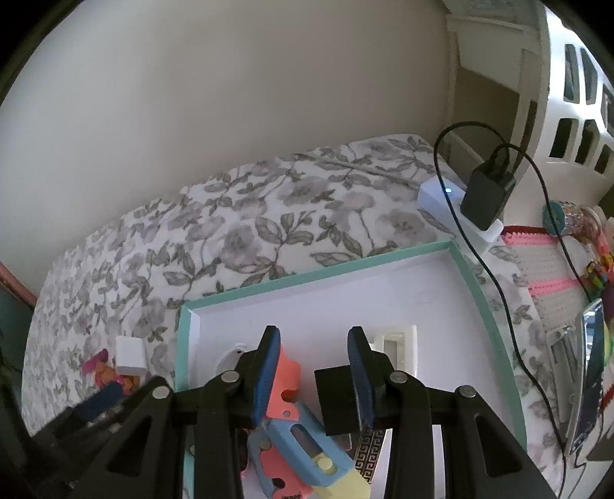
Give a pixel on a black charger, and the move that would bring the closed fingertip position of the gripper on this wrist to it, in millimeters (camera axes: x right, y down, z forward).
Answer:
(486, 192), offset (171, -114, 48)

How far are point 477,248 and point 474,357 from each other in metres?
0.125

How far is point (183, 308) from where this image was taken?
0.222 m

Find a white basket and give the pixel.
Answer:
(576, 96)

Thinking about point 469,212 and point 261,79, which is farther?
point 261,79

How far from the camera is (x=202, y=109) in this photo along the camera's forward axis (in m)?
0.334

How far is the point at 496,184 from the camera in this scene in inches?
6.33

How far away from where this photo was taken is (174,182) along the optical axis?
1.449 ft

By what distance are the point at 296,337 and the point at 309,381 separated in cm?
4.3

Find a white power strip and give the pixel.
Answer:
[441, 195]

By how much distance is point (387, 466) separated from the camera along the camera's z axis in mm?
136

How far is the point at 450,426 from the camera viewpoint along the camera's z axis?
0.181 ft

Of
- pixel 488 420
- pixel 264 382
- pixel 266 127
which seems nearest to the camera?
pixel 488 420

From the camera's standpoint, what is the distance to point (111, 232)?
421 mm

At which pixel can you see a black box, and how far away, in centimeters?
(336, 399), 14.5 centimeters

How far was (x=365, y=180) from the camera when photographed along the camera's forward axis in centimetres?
32.3

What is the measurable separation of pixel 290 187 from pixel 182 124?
274mm

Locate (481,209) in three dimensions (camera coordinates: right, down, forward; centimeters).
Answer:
(17.9, -6.4, 19.7)

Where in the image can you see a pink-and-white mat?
(557, 292)

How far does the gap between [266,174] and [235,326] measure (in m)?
0.263

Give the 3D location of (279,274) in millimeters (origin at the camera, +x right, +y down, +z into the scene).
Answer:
(-36, 4, 262)

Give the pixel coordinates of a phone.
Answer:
[591, 376]

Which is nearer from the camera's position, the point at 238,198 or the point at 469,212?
the point at 469,212
